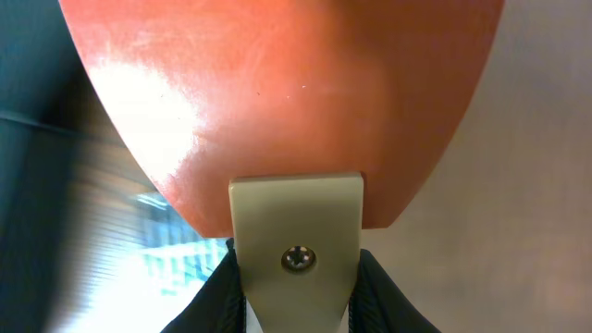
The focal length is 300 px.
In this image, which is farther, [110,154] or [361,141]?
[110,154]

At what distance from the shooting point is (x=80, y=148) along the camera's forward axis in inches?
9.82

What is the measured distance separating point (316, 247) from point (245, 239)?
18 mm

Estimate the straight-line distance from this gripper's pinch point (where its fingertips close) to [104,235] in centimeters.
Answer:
22.3

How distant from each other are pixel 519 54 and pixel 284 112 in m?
0.308

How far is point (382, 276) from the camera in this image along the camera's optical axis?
72 mm

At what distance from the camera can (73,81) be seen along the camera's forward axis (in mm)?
249

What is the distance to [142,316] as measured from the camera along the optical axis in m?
0.251

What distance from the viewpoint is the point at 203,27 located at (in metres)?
0.061

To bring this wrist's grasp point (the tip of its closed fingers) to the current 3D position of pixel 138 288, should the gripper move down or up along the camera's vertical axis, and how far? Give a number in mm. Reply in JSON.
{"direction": "down", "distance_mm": 69}

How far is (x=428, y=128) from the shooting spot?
71 mm

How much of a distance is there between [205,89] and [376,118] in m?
0.039

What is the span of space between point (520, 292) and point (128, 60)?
1.140ft

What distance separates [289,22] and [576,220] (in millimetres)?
348

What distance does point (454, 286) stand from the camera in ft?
0.878

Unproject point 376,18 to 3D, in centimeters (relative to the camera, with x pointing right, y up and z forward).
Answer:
(1.7, 3.0, 6.1)

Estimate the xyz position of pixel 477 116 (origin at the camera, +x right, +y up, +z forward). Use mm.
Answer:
(168, 45, 271)

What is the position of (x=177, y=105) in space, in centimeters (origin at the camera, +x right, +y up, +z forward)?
(-2.6, 1.3, 6.6)

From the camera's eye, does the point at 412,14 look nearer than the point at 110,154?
Yes

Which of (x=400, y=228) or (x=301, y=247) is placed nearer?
(x=301, y=247)

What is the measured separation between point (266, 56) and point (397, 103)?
3.1 cm

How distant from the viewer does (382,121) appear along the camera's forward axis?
2.72 inches

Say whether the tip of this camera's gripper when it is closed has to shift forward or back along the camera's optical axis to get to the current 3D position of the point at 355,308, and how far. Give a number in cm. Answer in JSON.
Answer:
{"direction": "back", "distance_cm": 1.9}

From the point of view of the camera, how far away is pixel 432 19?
0.062 meters

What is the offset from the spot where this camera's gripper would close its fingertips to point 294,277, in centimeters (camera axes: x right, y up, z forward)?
(0.1, 0.5, -1.5)
